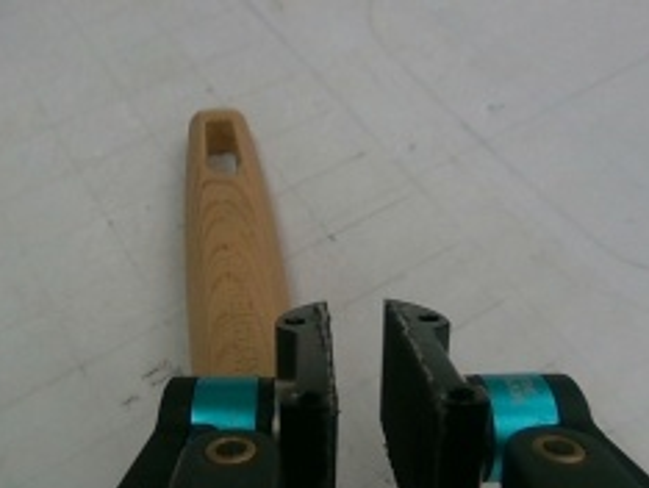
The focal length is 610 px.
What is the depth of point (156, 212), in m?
0.164
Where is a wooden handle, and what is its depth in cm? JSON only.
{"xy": [239, 292], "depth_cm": 12.8}
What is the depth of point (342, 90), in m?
0.185
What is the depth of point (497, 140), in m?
0.175
